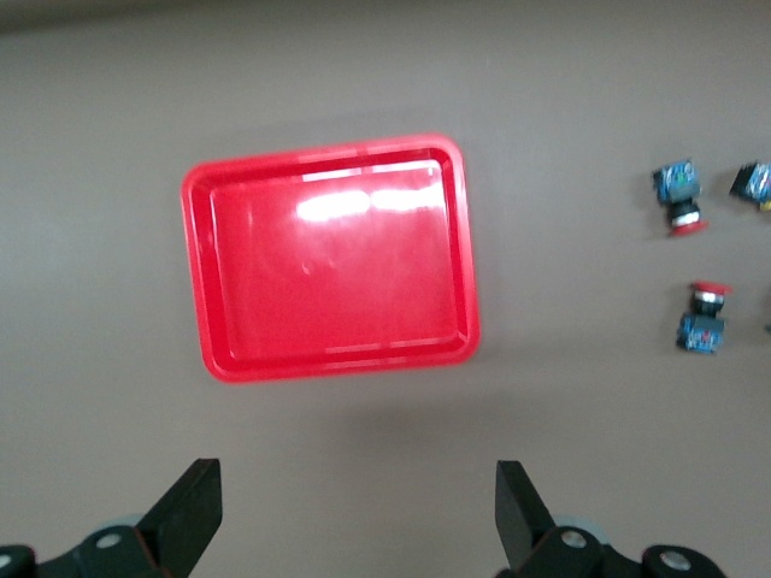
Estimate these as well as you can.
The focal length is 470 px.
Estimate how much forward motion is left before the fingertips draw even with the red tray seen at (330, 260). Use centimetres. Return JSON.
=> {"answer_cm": 41}
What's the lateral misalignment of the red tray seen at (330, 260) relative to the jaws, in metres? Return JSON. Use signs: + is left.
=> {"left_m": 0.06}
